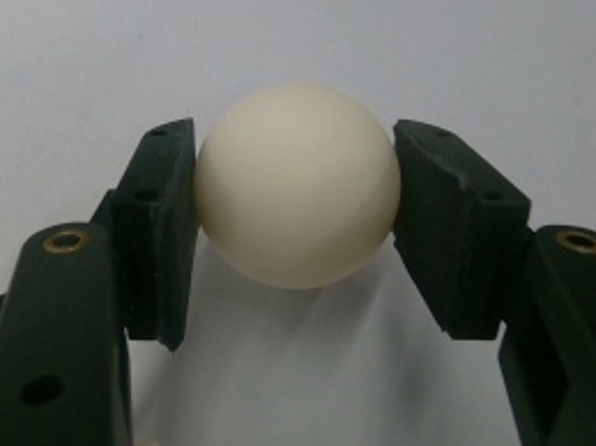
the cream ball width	3.5 cm
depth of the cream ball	7.6 cm
